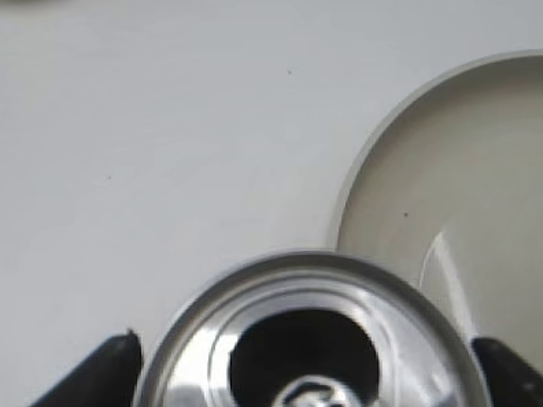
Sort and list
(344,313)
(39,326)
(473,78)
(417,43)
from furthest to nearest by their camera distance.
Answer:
1. (417,43)
2. (473,78)
3. (39,326)
4. (344,313)

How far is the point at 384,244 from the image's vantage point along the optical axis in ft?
0.811

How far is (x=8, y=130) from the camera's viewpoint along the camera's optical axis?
24.7cm

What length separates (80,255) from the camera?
0.772 feet

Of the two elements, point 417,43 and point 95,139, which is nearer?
point 95,139

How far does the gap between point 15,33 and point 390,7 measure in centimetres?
15.4

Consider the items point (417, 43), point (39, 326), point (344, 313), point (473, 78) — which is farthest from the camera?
point (417, 43)

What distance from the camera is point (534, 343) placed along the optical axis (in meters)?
0.239

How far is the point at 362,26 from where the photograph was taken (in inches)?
11.38

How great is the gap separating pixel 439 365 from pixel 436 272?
0.145 meters

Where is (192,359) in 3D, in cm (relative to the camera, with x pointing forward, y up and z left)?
(10.4, -2.4, 1.2)

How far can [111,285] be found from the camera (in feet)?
0.765

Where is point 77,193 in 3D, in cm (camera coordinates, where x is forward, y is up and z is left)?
(24.3, 0.3, 6.9)

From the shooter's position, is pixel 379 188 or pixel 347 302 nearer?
pixel 347 302

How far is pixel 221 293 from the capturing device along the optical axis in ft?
0.362

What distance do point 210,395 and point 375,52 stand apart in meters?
0.213

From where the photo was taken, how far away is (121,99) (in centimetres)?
25.8

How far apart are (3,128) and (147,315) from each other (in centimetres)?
8.7

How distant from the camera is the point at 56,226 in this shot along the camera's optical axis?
0.780ft

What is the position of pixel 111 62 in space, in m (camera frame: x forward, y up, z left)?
(0.263, 0.055, 0.062)

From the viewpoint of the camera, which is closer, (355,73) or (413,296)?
(413,296)

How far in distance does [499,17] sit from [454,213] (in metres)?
0.107

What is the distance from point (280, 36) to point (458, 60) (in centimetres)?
7.8
